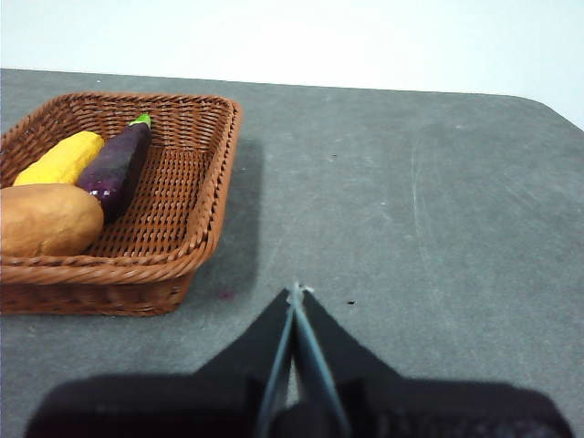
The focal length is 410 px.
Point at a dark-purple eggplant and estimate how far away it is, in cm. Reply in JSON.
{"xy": [117, 165], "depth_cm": 33.8}
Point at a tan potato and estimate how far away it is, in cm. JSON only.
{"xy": [46, 220], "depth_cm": 25.2}
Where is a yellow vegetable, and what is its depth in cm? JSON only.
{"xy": [62, 158], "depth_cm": 33.8}
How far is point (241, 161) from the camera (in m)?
0.459
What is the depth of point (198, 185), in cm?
39.9
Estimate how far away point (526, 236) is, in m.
0.370
